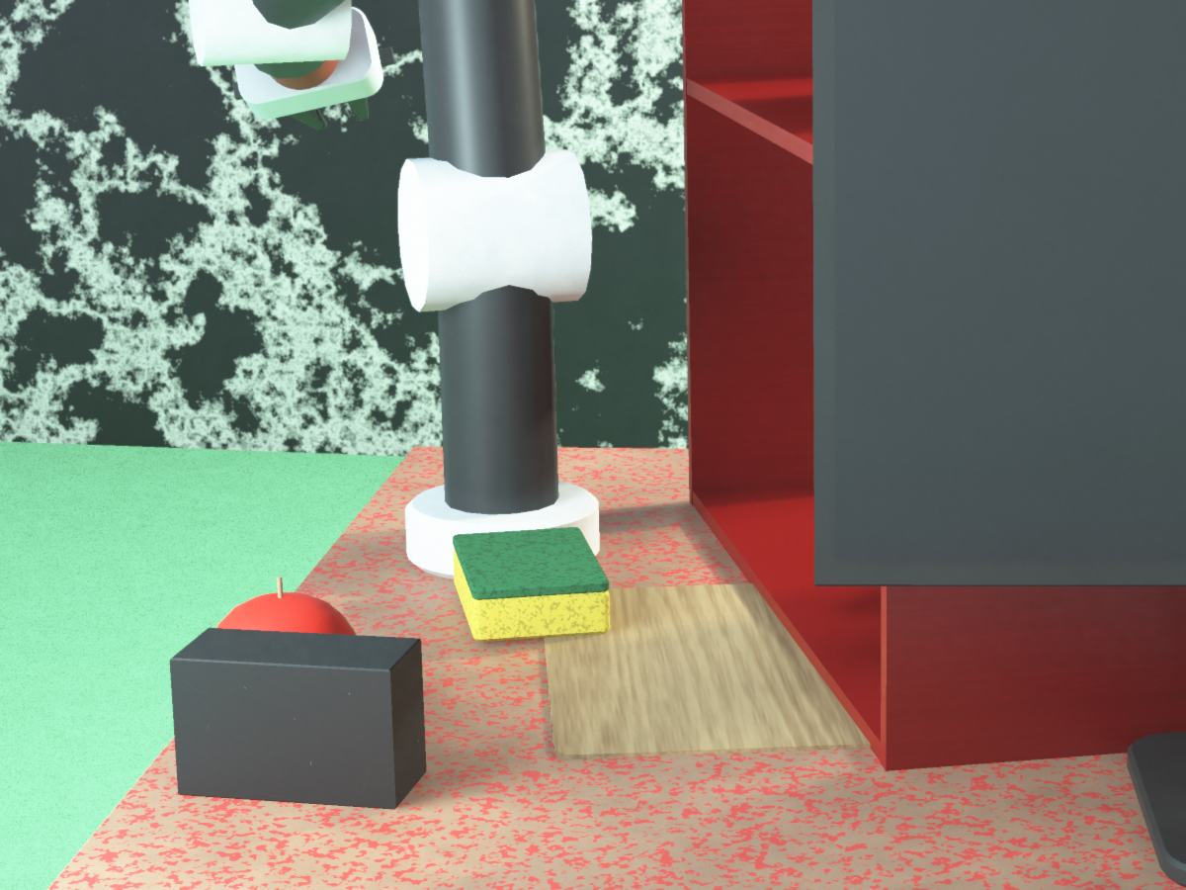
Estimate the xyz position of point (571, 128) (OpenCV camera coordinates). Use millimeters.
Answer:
(-37, -546, 4556)

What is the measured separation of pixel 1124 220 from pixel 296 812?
44.7 centimetres

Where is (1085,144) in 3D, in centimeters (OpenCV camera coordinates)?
(20.2, -12.3, 108.6)

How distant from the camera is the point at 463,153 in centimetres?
150.4

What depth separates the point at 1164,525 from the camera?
3.677 ft

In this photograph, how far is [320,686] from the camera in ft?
3.876

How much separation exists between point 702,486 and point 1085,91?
0.643m

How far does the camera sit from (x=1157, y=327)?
1.101 m

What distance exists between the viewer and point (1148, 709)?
1233mm

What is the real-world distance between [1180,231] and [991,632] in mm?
220

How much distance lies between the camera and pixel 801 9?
5.331ft

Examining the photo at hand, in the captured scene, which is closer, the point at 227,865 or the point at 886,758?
the point at 227,865

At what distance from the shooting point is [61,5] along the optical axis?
472.6 cm

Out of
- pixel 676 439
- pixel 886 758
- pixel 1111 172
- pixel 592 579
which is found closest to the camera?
pixel 1111 172

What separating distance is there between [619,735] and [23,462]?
12.077 ft

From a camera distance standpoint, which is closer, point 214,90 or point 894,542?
point 894,542

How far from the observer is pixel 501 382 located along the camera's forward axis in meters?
1.525

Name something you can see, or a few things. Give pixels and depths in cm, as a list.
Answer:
- box (298, 717): 118.8 cm
